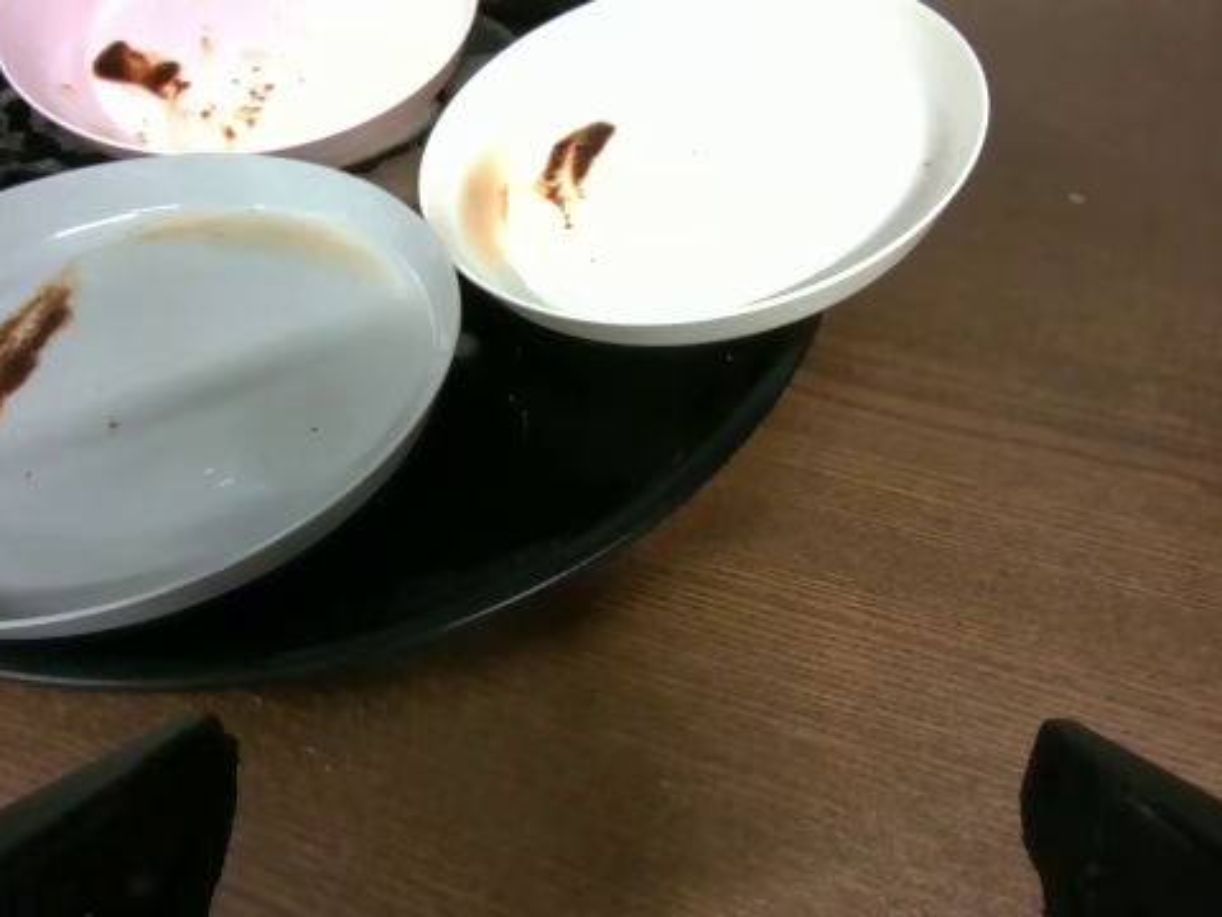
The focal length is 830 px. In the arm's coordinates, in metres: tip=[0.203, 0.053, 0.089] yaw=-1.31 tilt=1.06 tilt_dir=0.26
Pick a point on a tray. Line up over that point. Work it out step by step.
Tray: pixel (579, 485)
Going straight down, the gripper lands at: (622, 894)
Error right in the picture ≈ -0.013 m
Error up in the picture ≈ 0.101 m
Picture right, in the arm's axes = (cos(yaw), sin(yaw)) = (cos(-1.31), sin(-1.31)) = (0.258, -0.966)
Picture up, in the arm's axes = (-sin(yaw), cos(yaw)) = (0.966, 0.258)
Move = error right × picture right + error up × picture up = -0.013 × (0.258, -0.966) + 0.101 × (0.966, 0.258) = (0.094, 0.039) m
New position = tip + move = (0.203, 0.053) + (0.094, 0.039) = (0.297, 0.092) m
Length of the move = √(0.094² + 0.039²) = 0.102 m
Lined up already (within 0.02 m)? 0.102 ≥ 0.02, so no
